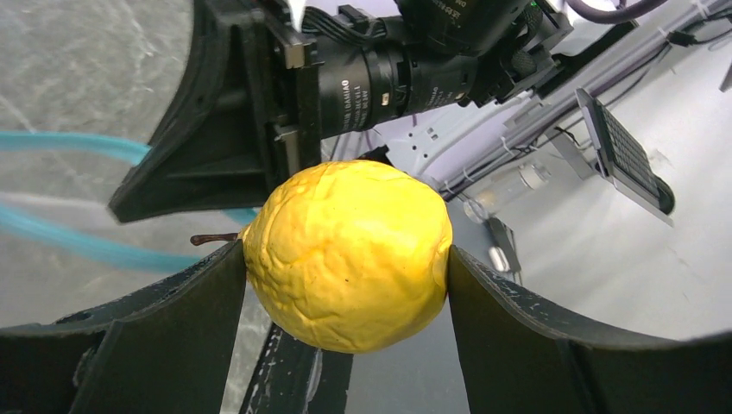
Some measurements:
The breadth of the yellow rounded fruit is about 0.070 m.
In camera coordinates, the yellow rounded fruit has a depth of 0.114 m.
